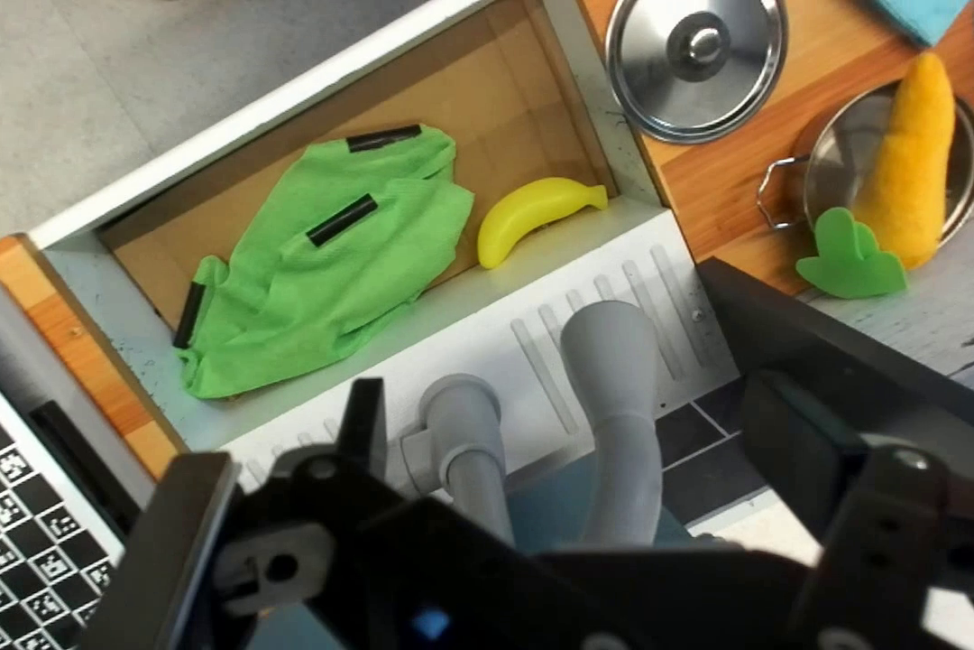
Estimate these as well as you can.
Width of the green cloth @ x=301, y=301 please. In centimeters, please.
11.7 centimeters.

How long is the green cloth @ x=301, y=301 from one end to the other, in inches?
10.0 inches.

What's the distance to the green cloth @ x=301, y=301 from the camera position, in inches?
18.3 inches.

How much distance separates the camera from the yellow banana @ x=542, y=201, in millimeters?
455 millimeters.

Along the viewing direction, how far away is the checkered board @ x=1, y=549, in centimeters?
37.1 centimeters.

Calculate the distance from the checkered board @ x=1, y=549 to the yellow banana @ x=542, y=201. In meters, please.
0.387 meters.

